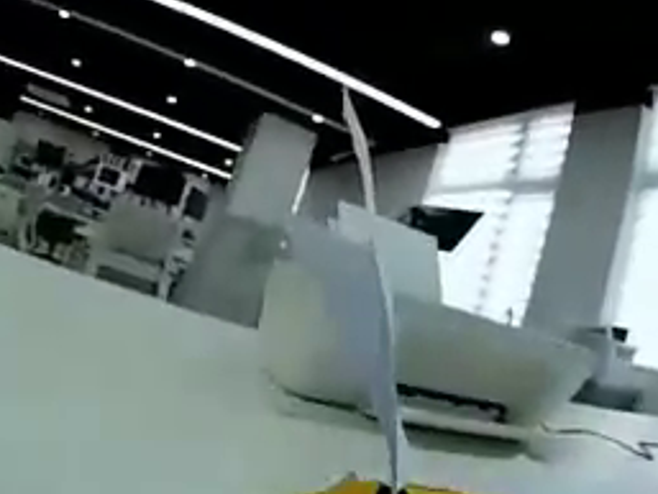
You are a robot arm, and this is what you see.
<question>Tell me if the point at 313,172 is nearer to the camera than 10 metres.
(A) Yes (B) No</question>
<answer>(A) Yes</answer>
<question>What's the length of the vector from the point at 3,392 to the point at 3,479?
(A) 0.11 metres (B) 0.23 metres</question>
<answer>(A) 0.11 metres</answer>
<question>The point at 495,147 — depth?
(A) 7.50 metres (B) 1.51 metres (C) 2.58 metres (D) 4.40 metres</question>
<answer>(D) 4.40 metres</answer>
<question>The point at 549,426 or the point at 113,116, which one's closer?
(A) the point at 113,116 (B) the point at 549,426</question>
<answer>(B) the point at 549,426</answer>
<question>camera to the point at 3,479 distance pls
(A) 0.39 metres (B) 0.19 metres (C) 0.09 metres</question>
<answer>(B) 0.19 metres</answer>
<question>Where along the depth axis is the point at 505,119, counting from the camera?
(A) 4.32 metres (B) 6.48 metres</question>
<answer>(A) 4.32 metres</answer>
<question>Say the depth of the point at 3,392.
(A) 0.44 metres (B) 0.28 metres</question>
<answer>(B) 0.28 metres</answer>
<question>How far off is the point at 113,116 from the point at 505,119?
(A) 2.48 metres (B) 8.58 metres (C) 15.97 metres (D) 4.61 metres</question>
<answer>(D) 4.61 metres</answer>
